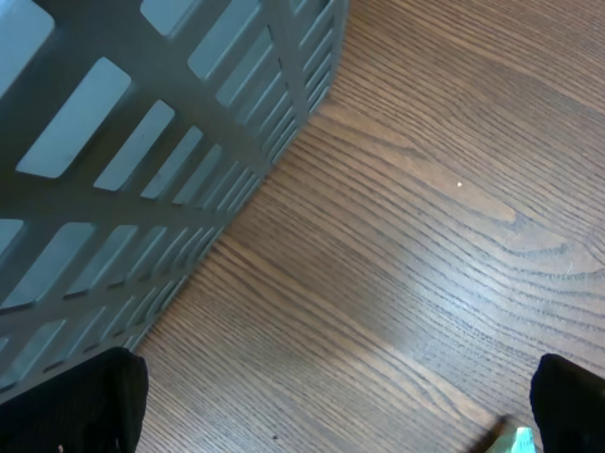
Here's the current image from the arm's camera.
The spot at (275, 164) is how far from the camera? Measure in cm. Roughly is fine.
Roughly 29 centimeters.
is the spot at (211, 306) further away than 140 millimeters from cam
Yep.
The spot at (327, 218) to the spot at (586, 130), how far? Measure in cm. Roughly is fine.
Roughly 19 centimeters.
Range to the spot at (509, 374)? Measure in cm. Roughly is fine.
Roughly 26 centimeters.
